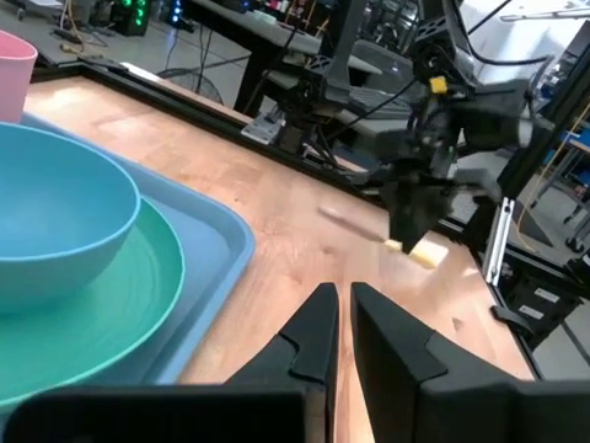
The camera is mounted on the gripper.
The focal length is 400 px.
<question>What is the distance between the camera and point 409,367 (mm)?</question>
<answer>62 mm</answer>
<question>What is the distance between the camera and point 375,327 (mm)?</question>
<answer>80 mm</answer>
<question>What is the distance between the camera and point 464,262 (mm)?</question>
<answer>652 mm</answer>
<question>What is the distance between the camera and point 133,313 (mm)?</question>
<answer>286 mm</answer>
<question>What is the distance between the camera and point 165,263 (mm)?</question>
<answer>324 mm</answer>
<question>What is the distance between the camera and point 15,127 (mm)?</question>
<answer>287 mm</answer>
